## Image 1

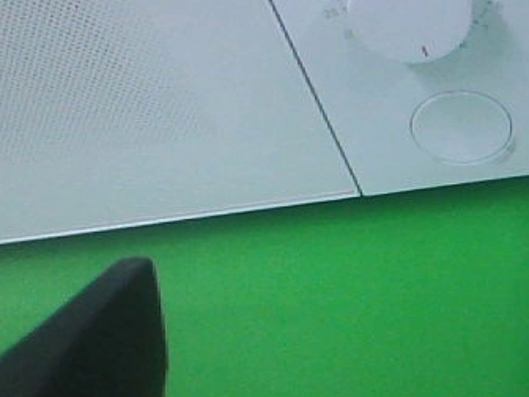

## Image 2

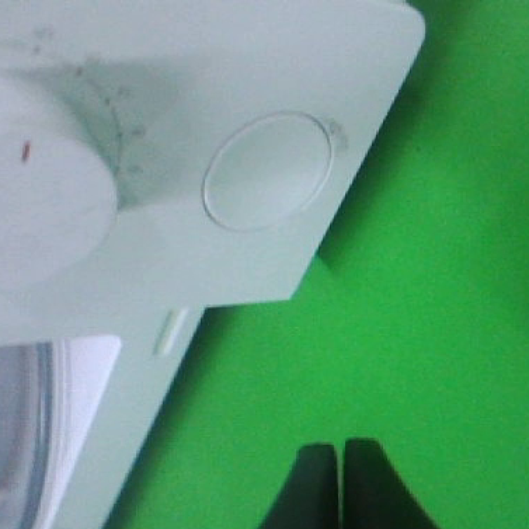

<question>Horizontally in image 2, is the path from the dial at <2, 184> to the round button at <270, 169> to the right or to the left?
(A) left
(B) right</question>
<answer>B</answer>
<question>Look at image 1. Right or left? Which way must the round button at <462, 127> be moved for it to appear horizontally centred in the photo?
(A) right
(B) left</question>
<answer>B</answer>
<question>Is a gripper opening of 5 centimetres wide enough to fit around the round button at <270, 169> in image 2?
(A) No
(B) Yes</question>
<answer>B</answer>
